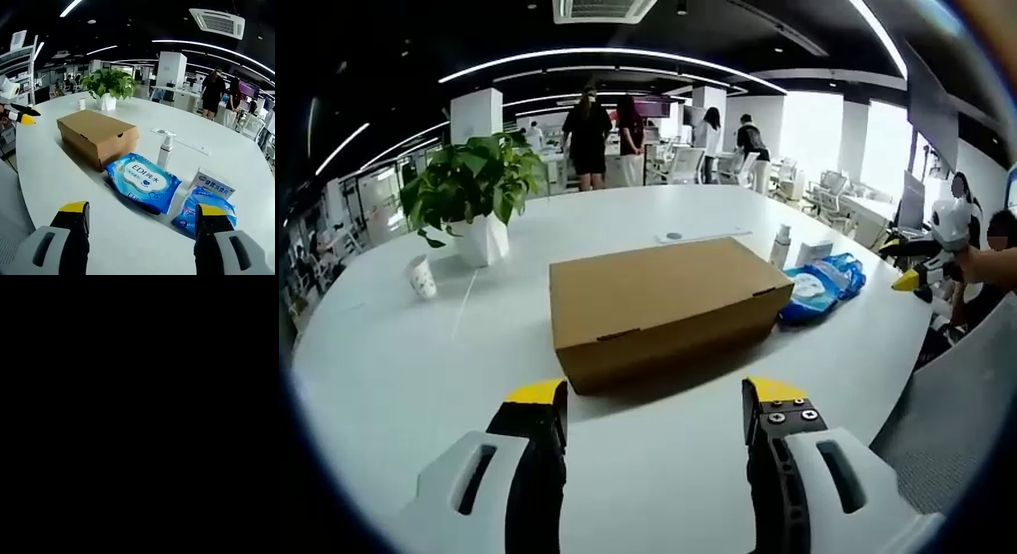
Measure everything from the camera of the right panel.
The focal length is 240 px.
Need depth of the potted plant at pixel 469,190 from the camera. Report lengths in cm. Format: JSON
=> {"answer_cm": 34.9}
From this vantage point, how far off is the brown cardboard shoe box at pixel 660,303? Report lengths in cm. Format: JSON
=> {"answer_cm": 25.2}
Report the point-to-point distance between the blue wipes pack at pixel 823,287 and the spot at 705,67. Report lengths in cm. Format: JSON
=> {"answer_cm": 608.8}
How far are the brown cardboard shoe box at pixel 660,303 and the potted plant at pixel 469,190 from each other? Report lengths in cm. Format: JSON
=> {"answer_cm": 42.6}
Need depth of the spot at 781,258 from the camera. Report lengths in cm. Format: JSON
=> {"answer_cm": 43.6}
How far away does the spot at 622,449 sit from the point where this was shot? Report lengths in cm. Format: JSON
=> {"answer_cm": 19.7}
How far off is the blue wipes pack at pixel 823,287 from whoever took this picture? Report lengths in cm. Format: JSON
=> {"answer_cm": 37.4}
Find the distance between the spot at 679,158 and the camera. Report lengths in cm. Format: JSON
=> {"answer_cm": 250.1}
